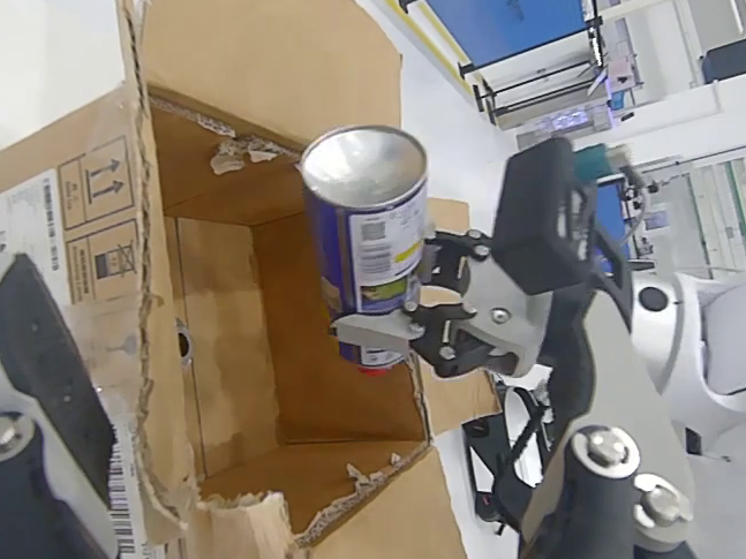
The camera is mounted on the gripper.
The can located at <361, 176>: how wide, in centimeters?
5.9 centimeters
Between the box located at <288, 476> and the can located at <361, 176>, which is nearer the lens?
the can
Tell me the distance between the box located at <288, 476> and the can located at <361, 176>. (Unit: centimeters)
25.2 centimeters
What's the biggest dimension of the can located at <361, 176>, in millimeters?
106 millimeters
